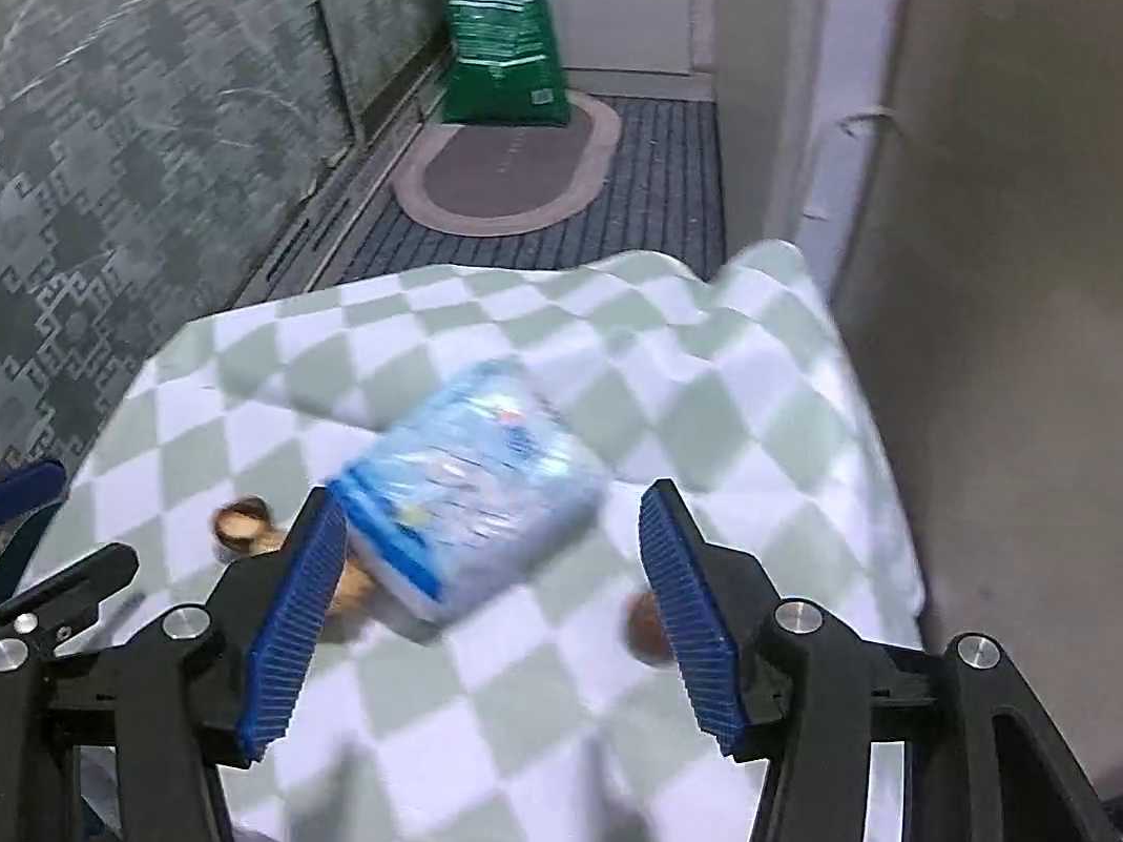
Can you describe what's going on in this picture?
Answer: A gripper with blue ridged pads reaches over a surface covered by a green and white checked cloth, where a shiny blue and white plastic pack and some small brown items lie. Beyond it, a green bag stands on an oval mat on a dark striped floor. A grey patterned surface is on the left and a plain beige one is on the right.
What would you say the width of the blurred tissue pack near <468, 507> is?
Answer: Measured across, the blurred tissue pack near <468, 507> comes to 0.073 meters.
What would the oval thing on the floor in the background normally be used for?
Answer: It is a mat, normally used for standing on or wiping your feet.
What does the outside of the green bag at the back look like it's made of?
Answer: It looks like it's made of plastic.
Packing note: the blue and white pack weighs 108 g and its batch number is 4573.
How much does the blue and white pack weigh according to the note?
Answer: The blue and white pack weighs 108 g.
